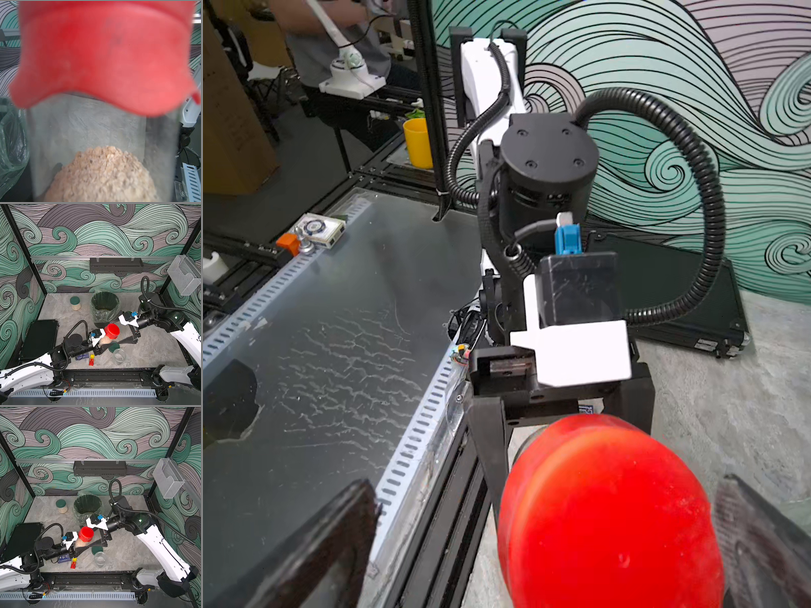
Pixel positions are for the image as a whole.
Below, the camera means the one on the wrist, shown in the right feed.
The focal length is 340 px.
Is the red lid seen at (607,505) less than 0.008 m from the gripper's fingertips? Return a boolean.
false
